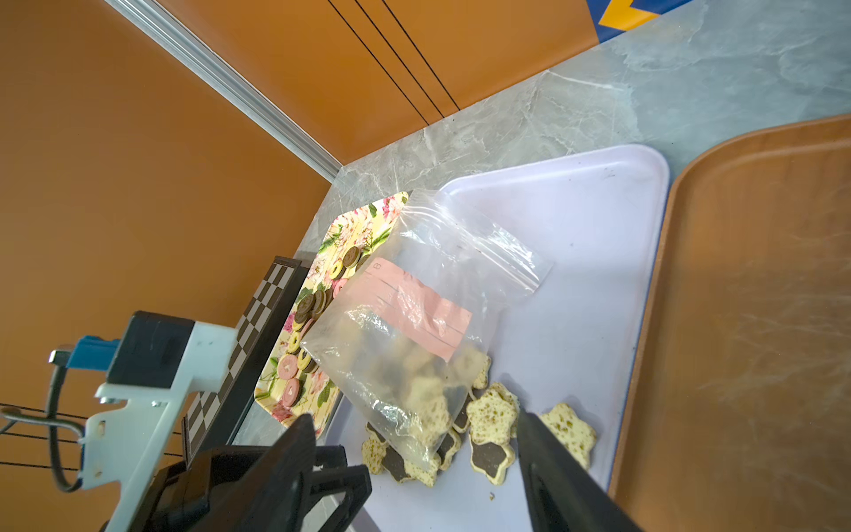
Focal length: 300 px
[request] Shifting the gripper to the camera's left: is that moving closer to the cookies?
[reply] No
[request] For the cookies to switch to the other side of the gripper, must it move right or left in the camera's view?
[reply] Left
